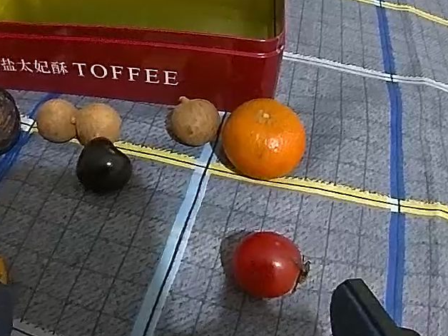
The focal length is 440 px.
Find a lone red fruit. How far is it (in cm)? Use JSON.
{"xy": [267, 264], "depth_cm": 16.7}
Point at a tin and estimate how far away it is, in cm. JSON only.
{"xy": [103, 50], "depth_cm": 22.9}
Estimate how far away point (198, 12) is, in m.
0.31
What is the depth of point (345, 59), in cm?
28.4
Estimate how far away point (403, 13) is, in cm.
32.8
